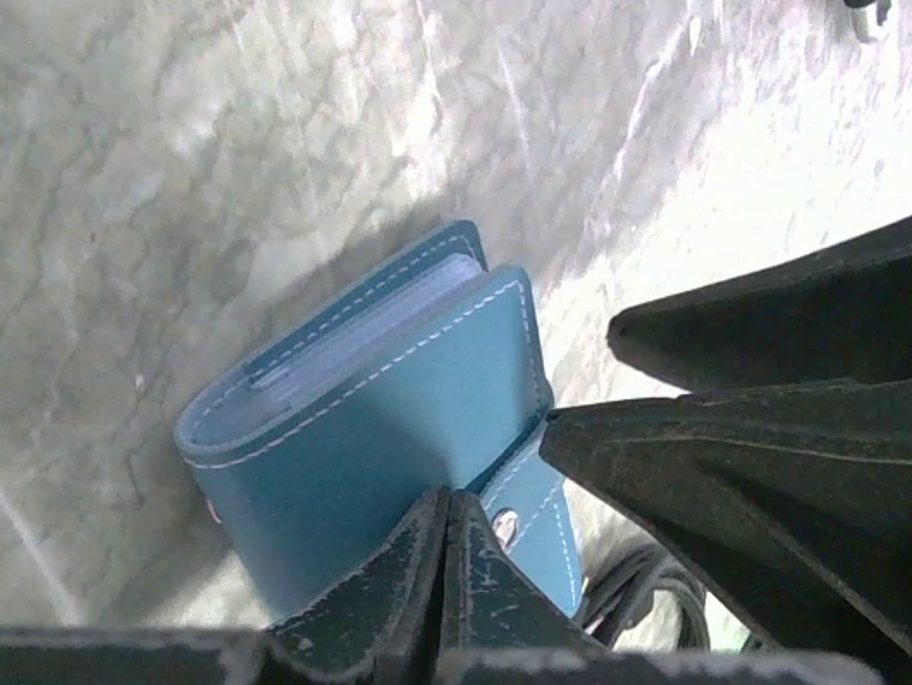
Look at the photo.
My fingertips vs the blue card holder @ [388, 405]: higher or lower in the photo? Lower.
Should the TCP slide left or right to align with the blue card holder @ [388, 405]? Left.
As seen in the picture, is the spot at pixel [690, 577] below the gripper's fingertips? Yes.
